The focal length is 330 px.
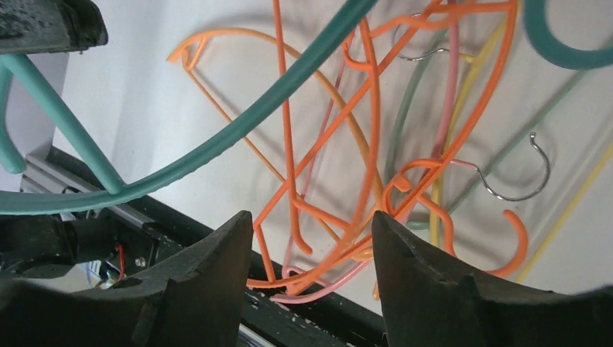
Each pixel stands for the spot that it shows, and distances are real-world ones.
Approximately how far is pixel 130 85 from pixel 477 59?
1.564 feet

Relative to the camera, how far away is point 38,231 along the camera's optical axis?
15.92 inches

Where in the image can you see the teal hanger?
[241,124]

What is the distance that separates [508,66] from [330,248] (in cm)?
23.0

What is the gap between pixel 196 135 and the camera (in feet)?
1.451

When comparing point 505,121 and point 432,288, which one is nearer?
point 432,288

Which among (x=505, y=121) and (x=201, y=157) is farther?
(x=505, y=121)

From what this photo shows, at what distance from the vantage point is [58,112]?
11.9cm

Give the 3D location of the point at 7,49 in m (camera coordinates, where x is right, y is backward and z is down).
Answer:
(-0.089, -0.102, -0.037)

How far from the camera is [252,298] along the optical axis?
38.7 cm

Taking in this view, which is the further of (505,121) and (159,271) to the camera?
(505,121)

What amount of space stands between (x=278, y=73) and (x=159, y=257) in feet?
0.975

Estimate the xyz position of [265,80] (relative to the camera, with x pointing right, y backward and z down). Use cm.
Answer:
(-4.7, -39.1, -10.8)

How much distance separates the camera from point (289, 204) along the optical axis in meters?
0.363

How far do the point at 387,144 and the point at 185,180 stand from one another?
10.87 inches

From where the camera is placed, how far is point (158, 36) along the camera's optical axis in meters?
0.486

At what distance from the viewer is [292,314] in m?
0.360

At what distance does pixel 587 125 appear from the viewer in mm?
243
